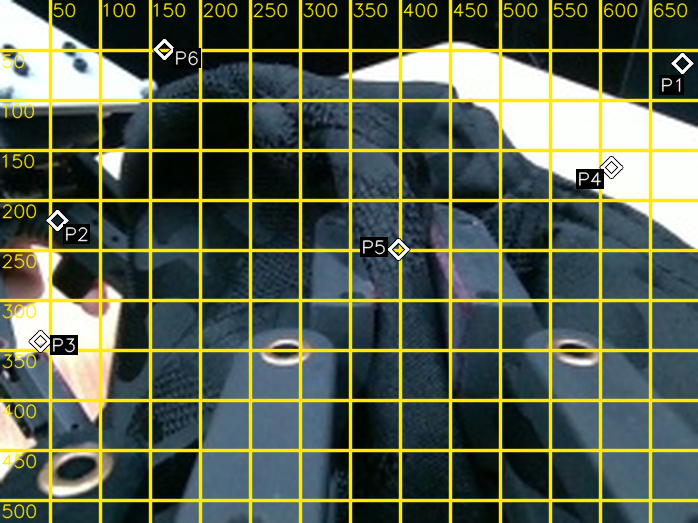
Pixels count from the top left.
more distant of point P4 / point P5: point P4
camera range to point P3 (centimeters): 36.5
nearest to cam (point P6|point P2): point P2
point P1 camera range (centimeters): 137.8
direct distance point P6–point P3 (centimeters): 91.4
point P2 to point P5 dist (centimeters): 21.3
